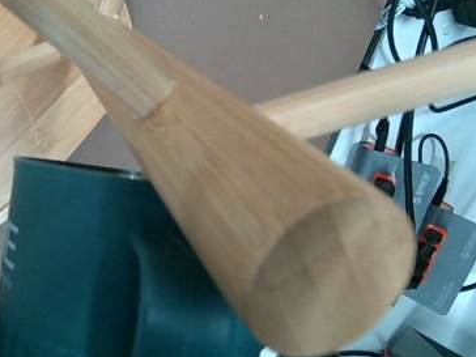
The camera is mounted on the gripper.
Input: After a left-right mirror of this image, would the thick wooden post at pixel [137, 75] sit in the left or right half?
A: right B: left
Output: A
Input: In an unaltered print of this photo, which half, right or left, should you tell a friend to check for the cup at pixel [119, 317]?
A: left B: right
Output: A
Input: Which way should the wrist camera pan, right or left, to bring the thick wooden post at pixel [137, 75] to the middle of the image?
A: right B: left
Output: B
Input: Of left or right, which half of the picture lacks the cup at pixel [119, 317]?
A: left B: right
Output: B
